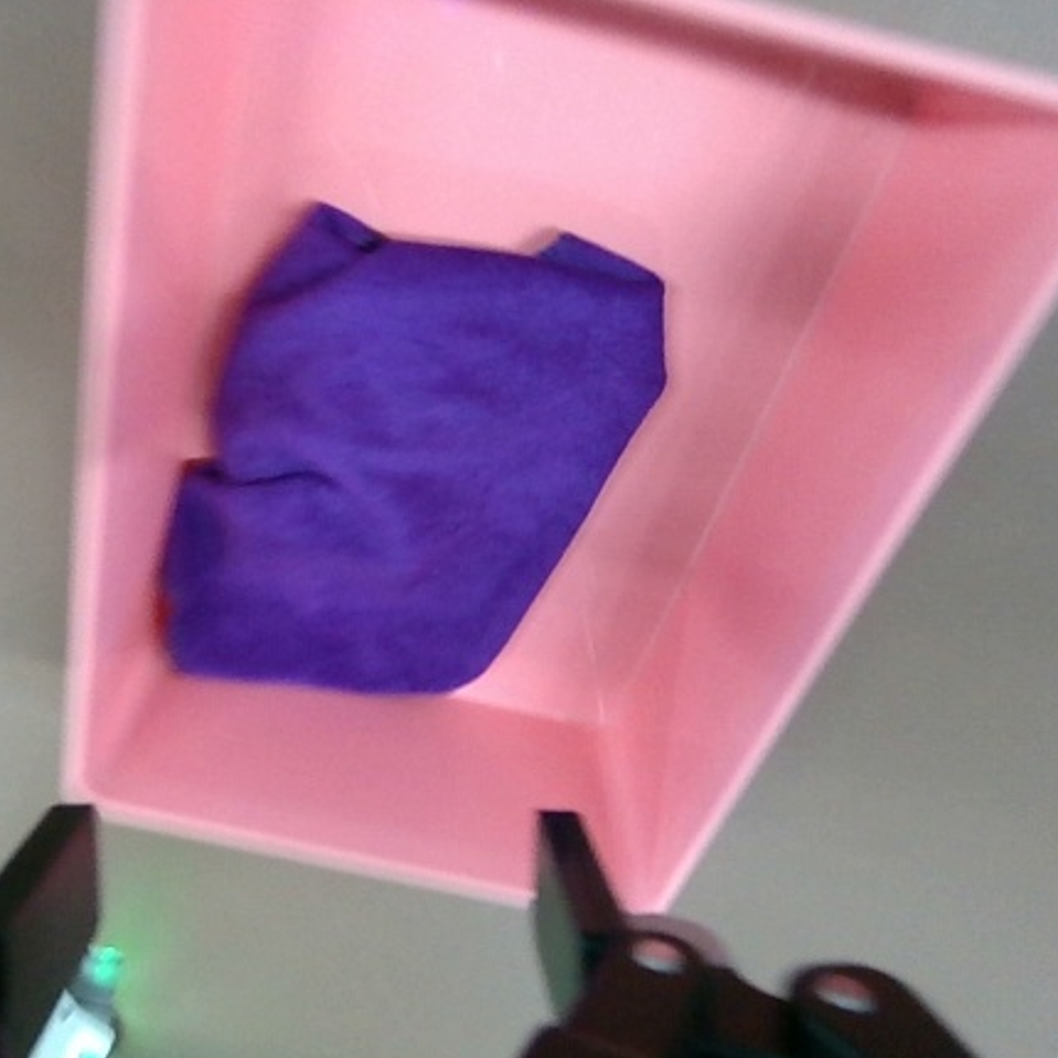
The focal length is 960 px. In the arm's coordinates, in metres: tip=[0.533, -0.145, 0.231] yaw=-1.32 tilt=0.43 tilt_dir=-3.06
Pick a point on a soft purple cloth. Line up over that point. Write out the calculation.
Soft purple cloth: at (434, 404)
Going straight down, the gripper lands at: (395, 363)
Error right in the image ≈ 0.015 m
Error up in the image ≈ -0.016 m
Image right, in the arm's axes = (cos(yaw), sin(yaw)) = (cos(-1.32), sin(-1.32)) = (0.248, -0.969)
Image up, in the arm's axes = (-sin(yaw), cos(yaw)) = (0.969, 0.248)
Move = error right × image right + error up × image up = 0.015 × (0.248, -0.969) + (-0.016) × (0.969, 0.248) = (-0.012, -0.019) m
Target = tip + move = (0.533, -0.145) + (-0.012, -0.019) = (0.521, -0.164) m
Distance to move = √((-0.012)² + (-0.019)²) = 0.022 m
Lined up to begin with (within 0.02 m)? 0.022 ≥ 0.02, so no
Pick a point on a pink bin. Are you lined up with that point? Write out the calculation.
Pink bin: at (864, 212)
Going straight down, the gripper lands at: (395, 363)
Error right in the image ≈ 0.162 m
Error up in the image ≈ 0.052 m
Image right, in the arm's axes = (cos(yaw), sin(yaw)) = (cos(-1.32), sin(-1.32)) = (0.248, -0.969)
Image up, in the arm's axes = (-sin(yaw), cos(yaw)) = (0.969, 0.248)
Move = error right × image right + error up × image up = 0.162 × (0.248, -0.969) + 0.052 × (0.969, 0.248) = (0.091, -0.144) m
Target = tip + move = (0.533, -0.145) + (0.091, -0.144) = (0.624, -0.289) m
Distance to move = √(0.091² + (-0.144)²) = 0.170 m
Lined up (within 0.02 m)? 0.170 ≥ 0.02, so no
